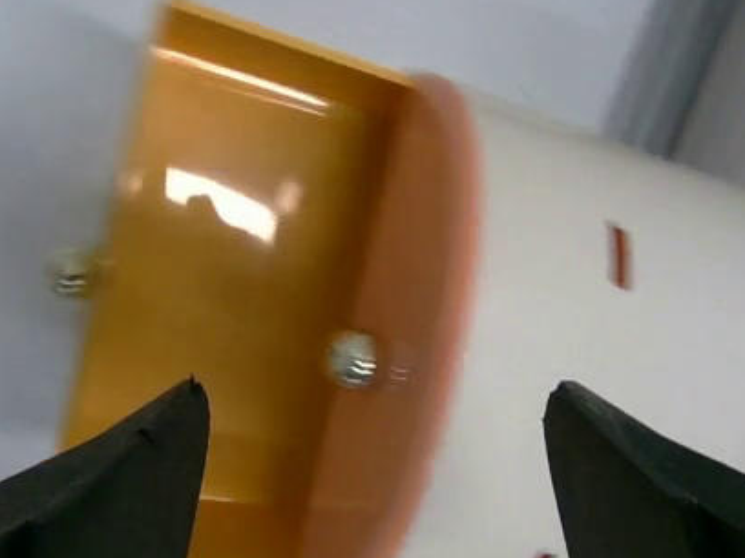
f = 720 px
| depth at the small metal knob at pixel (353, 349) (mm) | 248 |
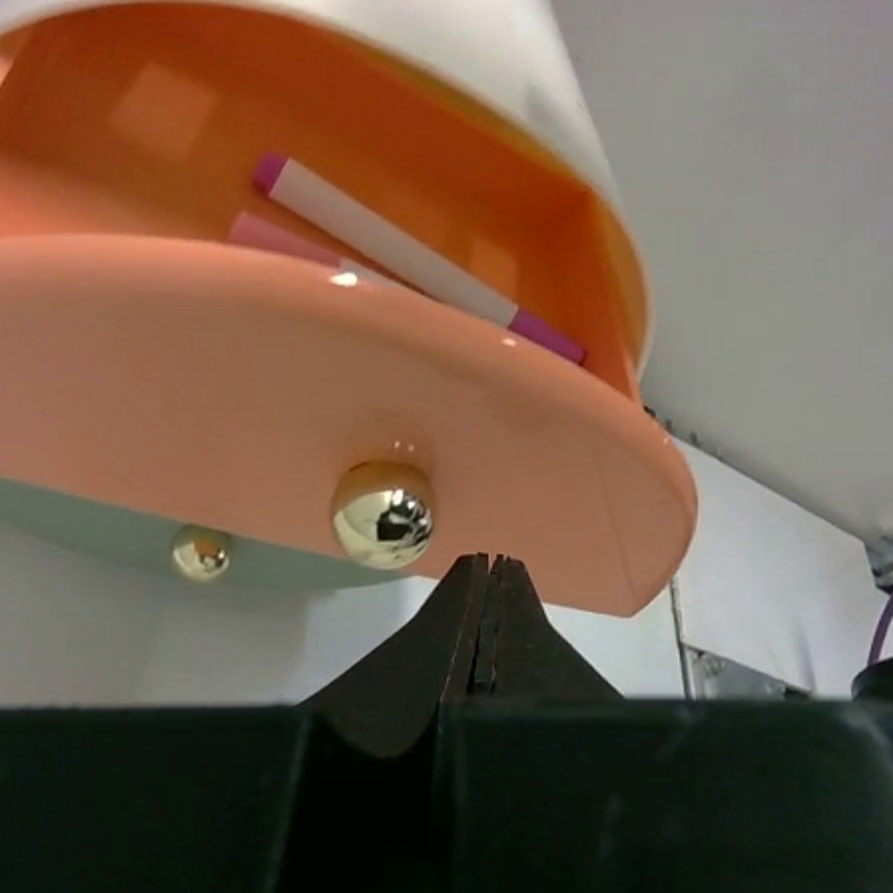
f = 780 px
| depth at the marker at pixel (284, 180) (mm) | 225 |
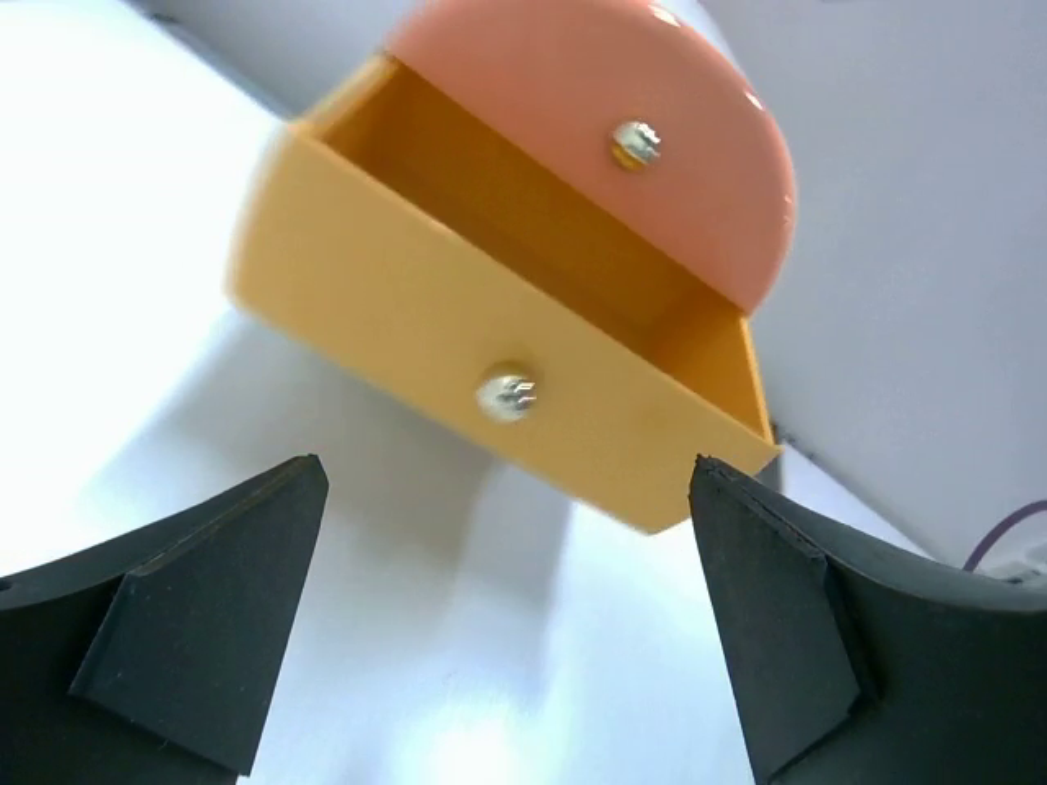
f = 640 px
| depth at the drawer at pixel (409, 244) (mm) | 223 |
